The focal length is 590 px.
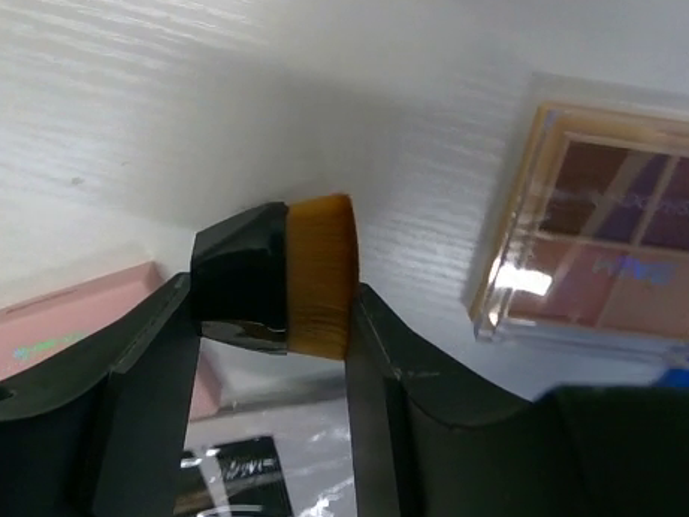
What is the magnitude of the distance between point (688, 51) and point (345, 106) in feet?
0.26

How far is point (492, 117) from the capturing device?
14.6 centimetres

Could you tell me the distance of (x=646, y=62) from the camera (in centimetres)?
14.1

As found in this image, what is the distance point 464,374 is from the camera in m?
0.09

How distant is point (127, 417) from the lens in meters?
0.09

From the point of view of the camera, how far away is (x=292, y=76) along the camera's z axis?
0.456 feet

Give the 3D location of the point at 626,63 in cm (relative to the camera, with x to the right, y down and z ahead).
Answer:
(6.6, -4.6, 14.1)

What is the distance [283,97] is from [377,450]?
0.280ft

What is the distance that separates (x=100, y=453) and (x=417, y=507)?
4.2 cm

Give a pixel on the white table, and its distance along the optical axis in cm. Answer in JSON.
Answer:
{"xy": [115, 41], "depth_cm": 13.3}

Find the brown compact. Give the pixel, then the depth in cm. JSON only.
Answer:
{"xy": [629, 227], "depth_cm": 15.6}

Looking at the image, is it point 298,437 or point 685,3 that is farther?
point 298,437

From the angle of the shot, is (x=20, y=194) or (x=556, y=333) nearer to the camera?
(x=20, y=194)

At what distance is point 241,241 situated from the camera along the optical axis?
0.14 metres

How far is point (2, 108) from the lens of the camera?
0.457 ft

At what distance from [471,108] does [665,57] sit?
0.148 feet

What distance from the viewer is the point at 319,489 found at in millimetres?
213

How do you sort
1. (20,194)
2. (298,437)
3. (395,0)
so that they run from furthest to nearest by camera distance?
1. (298,437)
2. (20,194)
3. (395,0)

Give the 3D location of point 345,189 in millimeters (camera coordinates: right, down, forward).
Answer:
(0, -18, 155)

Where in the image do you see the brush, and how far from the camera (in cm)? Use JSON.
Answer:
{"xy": [316, 272], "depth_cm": 13.7}
